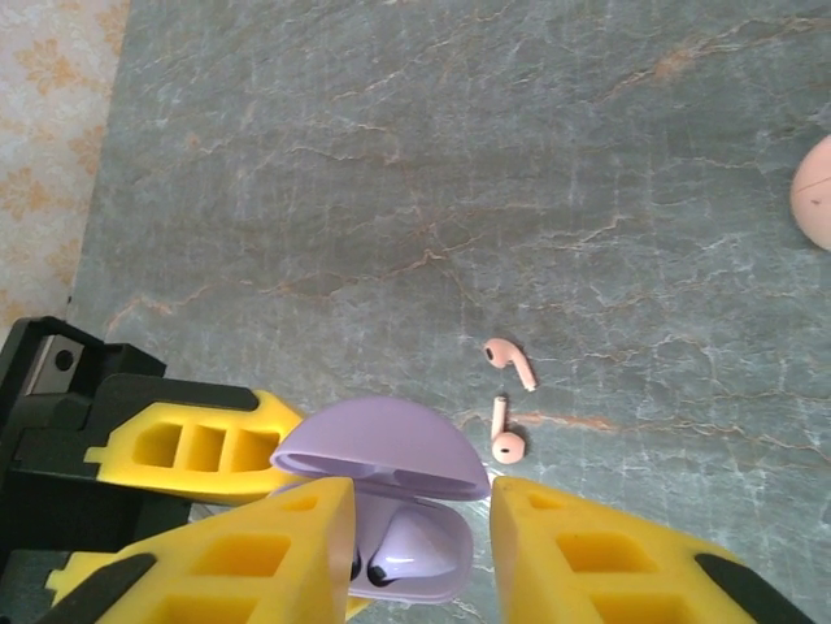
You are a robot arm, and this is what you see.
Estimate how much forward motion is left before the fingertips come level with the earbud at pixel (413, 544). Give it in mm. 5
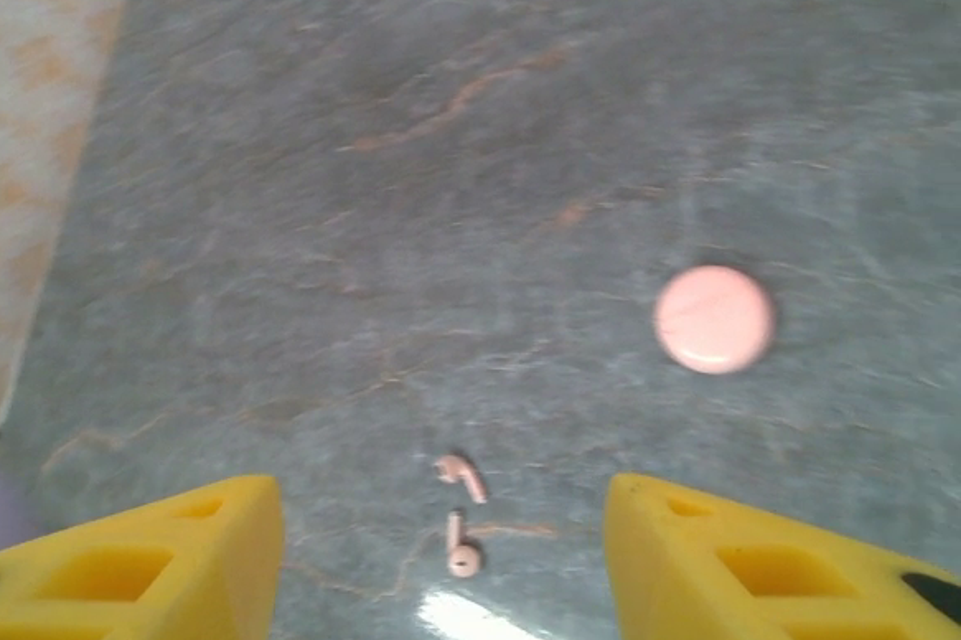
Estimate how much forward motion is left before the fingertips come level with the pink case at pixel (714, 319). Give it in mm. 179
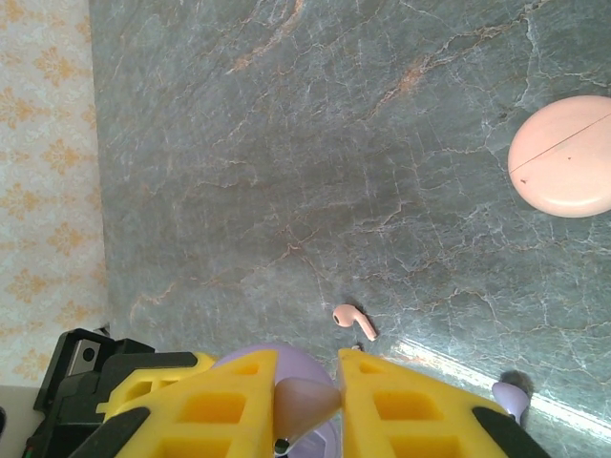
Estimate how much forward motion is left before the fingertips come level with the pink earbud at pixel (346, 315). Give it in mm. 132
